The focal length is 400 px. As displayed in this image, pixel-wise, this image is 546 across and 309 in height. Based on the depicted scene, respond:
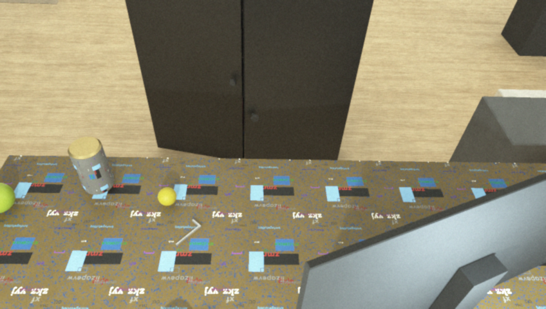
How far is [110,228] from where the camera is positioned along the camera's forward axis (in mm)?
841

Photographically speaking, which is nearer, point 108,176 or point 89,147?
point 89,147

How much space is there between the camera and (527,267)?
66.0 cm

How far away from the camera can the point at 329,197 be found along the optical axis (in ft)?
3.031

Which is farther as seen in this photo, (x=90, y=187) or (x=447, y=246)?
(x=90, y=187)

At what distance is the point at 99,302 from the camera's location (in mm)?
729

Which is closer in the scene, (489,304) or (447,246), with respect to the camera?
(447,246)

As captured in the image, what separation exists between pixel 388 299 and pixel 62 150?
1.792 meters

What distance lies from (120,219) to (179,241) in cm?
14.4

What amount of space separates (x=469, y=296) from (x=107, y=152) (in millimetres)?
1711

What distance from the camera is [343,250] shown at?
0.338m

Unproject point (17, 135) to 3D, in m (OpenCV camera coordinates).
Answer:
(-1.216, -0.090, 1.926)

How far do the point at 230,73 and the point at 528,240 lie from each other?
3.892ft

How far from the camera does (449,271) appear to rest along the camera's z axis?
493 millimetres

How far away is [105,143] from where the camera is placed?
1.916 metres

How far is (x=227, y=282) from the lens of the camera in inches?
30.20

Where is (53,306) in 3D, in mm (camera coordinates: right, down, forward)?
(-392, 271, 722)
